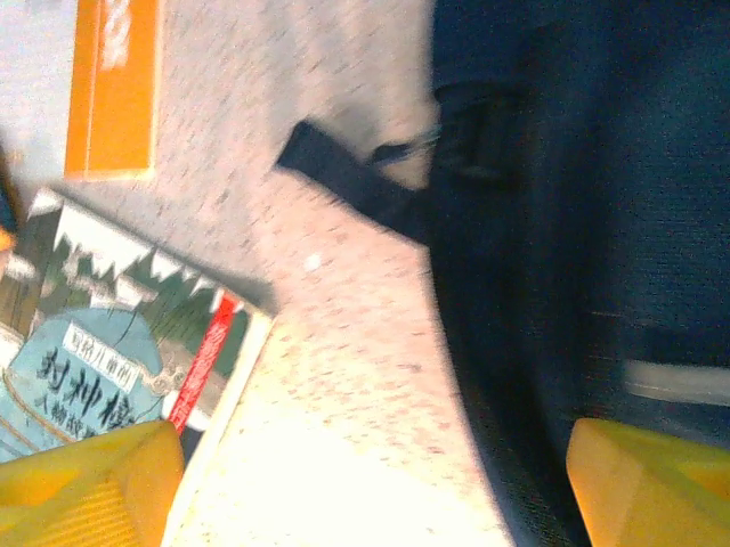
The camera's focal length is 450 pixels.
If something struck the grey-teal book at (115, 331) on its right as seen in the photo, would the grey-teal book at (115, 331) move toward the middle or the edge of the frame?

The edge.

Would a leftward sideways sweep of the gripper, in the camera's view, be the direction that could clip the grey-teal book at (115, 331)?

Yes.

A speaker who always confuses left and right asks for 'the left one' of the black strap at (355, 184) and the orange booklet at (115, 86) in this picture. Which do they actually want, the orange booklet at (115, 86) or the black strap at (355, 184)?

The black strap.

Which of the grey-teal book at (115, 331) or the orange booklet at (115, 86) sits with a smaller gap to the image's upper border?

The orange booklet.

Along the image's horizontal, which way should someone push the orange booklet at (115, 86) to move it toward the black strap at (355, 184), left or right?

Right.

